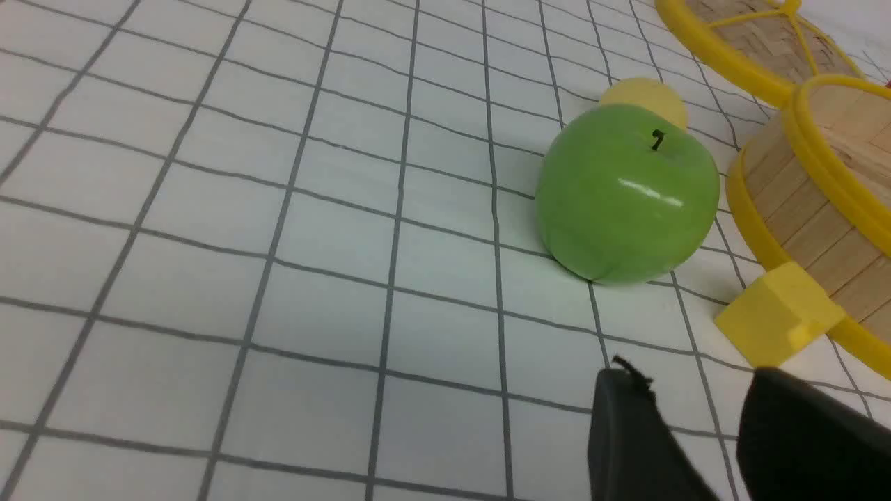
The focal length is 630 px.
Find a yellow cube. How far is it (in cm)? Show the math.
Location: (784, 312)
Edges: (740, 352), (817, 284)
Apparent span = sqrt((817 - 740)**2 + (352 - 284)**2) = 103 px
Actual span ~ 4.7 cm
Distance from the camera = focal length * actual span / apparent span = 630 * 4.7 / 103 = 28.7 cm
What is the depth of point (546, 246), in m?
0.289
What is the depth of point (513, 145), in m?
0.343
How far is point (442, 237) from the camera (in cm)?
27.8
